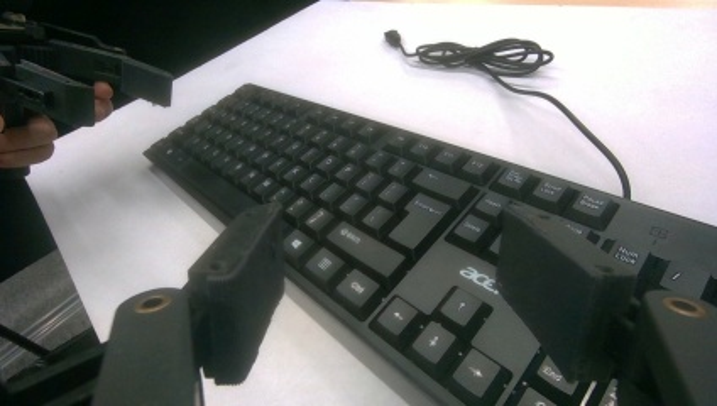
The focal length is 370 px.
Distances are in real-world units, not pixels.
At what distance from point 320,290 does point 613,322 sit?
136 mm

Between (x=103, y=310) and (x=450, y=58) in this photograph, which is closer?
(x=103, y=310)

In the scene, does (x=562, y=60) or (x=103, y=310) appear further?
(x=562, y=60)

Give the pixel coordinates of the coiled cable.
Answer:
(482, 54)

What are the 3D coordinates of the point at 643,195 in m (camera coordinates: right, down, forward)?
(0.151, -0.004, 0.193)

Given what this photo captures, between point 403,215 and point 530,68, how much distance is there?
19.1cm

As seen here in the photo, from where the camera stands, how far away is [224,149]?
30.3 cm

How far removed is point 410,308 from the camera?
0.16m

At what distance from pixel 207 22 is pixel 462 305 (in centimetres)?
63.9

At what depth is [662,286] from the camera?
0.14 m

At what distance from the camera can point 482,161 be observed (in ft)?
0.69

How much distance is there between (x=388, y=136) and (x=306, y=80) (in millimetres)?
190

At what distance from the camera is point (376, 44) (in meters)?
0.43

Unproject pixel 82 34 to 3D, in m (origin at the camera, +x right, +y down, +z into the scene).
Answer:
(-0.209, -0.128, 0.276)

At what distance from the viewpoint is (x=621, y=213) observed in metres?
0.17

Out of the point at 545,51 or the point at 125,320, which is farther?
the point at 545,51

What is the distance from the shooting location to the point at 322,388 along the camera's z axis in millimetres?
162

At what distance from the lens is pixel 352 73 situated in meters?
0.39
